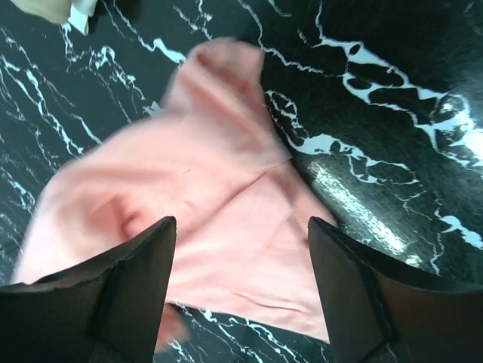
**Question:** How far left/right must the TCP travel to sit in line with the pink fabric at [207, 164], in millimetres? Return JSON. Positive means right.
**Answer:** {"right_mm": -27}

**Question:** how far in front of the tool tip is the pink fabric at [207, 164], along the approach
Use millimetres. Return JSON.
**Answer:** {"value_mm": 78}

